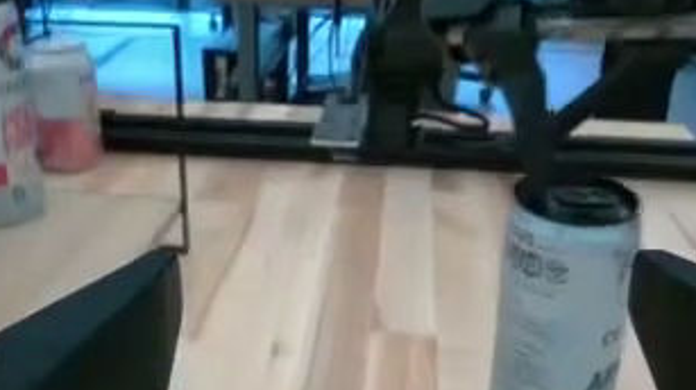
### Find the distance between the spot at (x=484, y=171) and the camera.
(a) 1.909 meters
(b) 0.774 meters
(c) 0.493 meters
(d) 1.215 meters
b

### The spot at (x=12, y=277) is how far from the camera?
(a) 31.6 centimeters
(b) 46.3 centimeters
b

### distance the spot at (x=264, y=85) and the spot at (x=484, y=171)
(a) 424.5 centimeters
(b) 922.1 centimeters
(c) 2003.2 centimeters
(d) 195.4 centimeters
d

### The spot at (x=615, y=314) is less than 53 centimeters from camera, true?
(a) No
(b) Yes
b

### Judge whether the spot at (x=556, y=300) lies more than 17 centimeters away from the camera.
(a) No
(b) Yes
b

